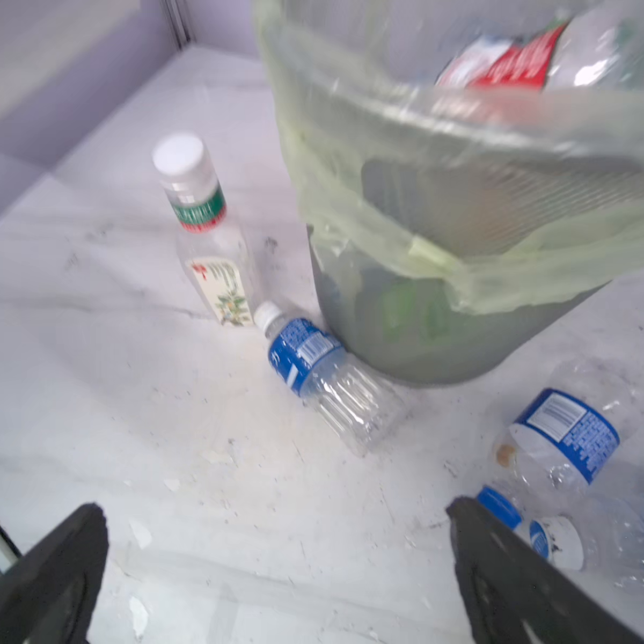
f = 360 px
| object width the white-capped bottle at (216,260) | 5.4 centimeters |
